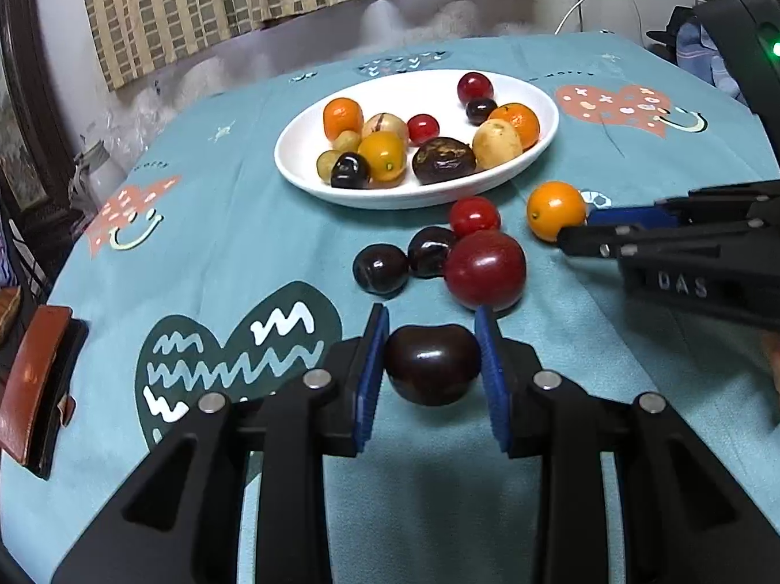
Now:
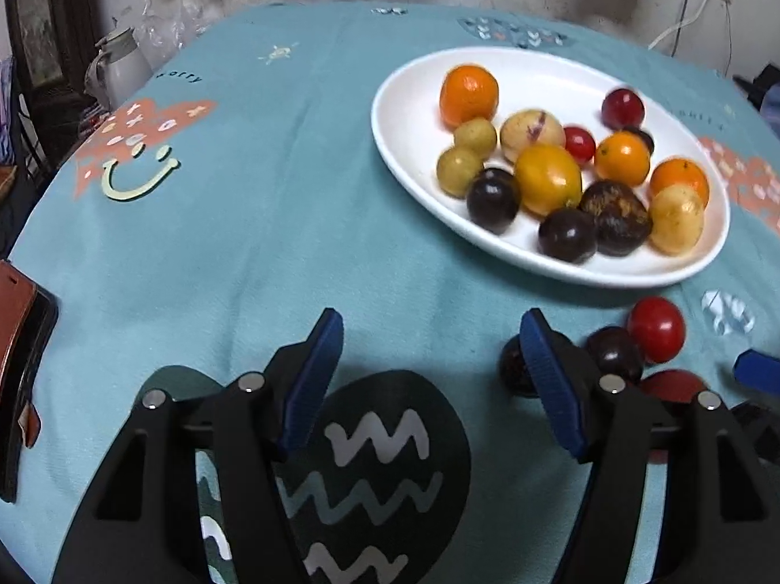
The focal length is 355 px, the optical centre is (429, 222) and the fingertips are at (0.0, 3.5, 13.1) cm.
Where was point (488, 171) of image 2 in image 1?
[347, 158]
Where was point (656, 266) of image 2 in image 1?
[475, 179]
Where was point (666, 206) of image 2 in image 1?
[479, 138]
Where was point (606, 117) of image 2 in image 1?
[461, 101]
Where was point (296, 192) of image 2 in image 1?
[236, 210]
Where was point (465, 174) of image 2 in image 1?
[328, 165]
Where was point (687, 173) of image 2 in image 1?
[509, 112]
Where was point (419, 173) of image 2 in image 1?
[310, 176]
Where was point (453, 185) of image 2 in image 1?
[324, 174]
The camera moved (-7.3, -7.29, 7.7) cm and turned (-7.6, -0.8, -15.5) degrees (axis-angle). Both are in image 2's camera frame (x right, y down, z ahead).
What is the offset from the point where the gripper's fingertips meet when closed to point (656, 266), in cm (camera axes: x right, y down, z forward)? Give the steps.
In image 1: (475, 179)
Lens distortion: too large to triangulate
Depth ≈ 16.8 cm
Right of the camera ≈ 12.7 cm
Down from the camera ≈ 2.5 cm
From the fingertips = (right, down, depth) - fingertips = (12.7, 2.5, 16.8) - (0.0, 3.5, 13.1) = (12.7, -1.0, 3.7) cm
If I closed now, would that point be between the fingertips? no
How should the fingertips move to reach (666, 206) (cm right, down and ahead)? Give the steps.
In image 1: (479, 138)
Lens distortion: too large to triangulate
Depth ≈ 16.1 cm
Right of the camera ≈ 12.9 cm
Down from the camera ≈ -0.8 cm
From the fingertips = (right, down, depth) - fingertips = (12.9, -0.8, 16.1) - (0.0, 3.5, 13.1) = (12.9, -4.3, 3.0) cm
If I closed now, would that point be between the fingertips? no
